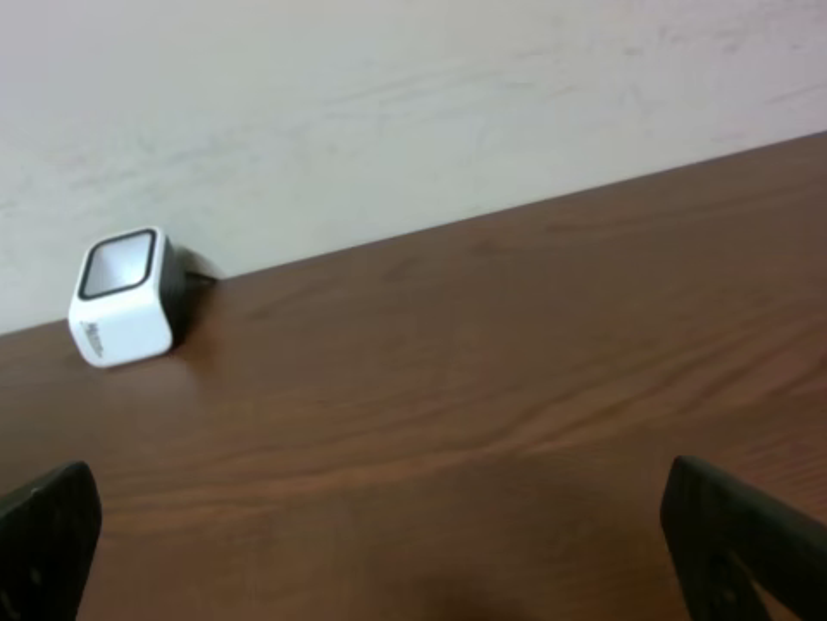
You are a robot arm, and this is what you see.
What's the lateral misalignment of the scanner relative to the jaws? Left: 219 millimeters
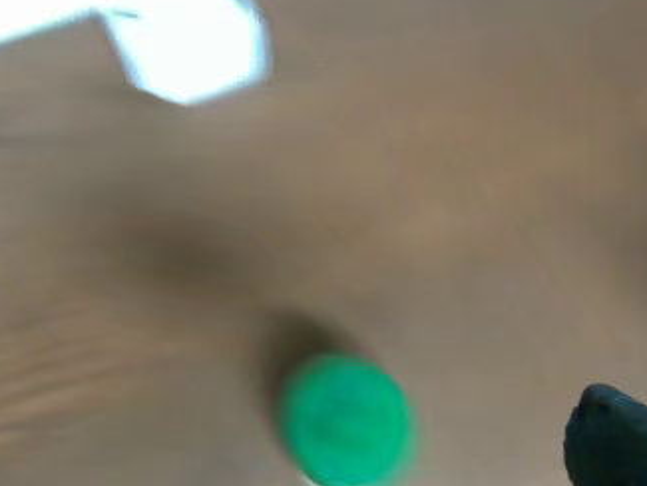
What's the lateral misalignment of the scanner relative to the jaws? Left: 52 millimeters
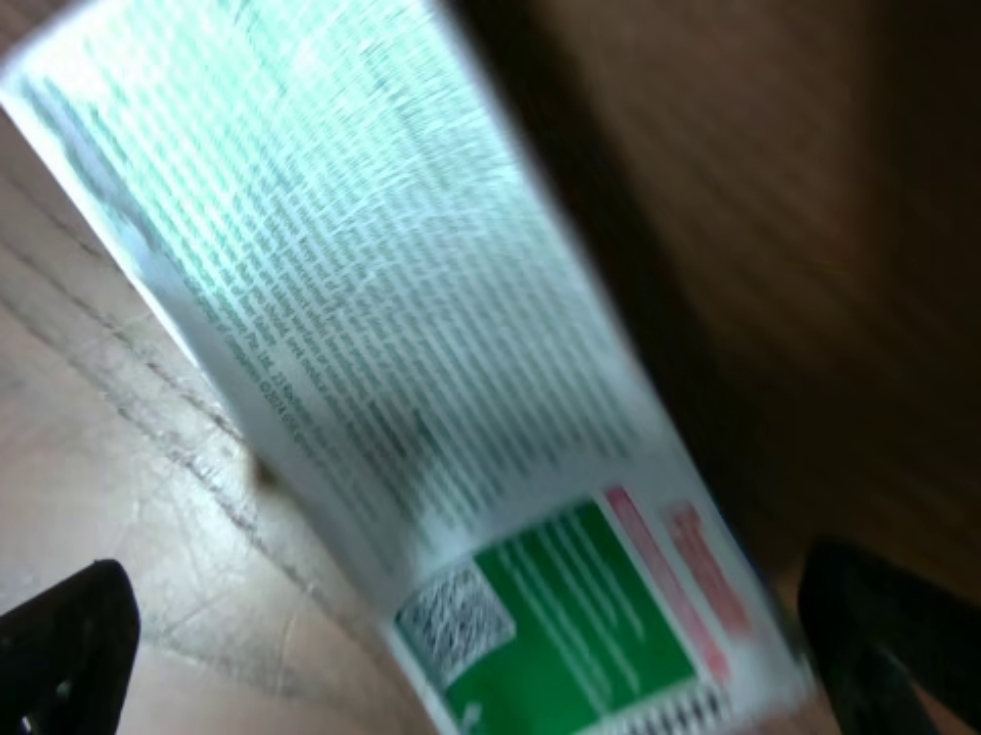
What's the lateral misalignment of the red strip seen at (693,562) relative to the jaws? Right: 33 millimeters
